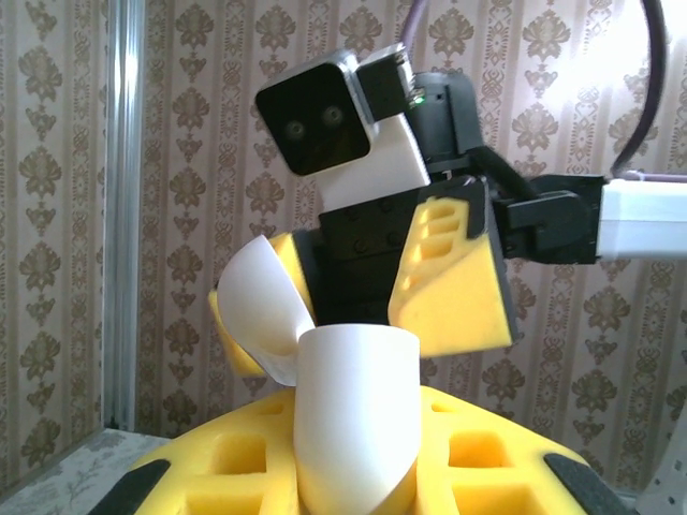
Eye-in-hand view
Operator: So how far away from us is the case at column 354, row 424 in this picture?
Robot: 0.061 m
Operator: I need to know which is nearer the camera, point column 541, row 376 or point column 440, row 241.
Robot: point column 440, row 241
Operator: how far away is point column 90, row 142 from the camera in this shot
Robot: 0.671 m
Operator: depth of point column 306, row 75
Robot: 0.162 m
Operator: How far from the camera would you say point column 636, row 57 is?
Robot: 0.608 m
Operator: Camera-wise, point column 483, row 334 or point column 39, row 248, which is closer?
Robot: point column 483, row 334
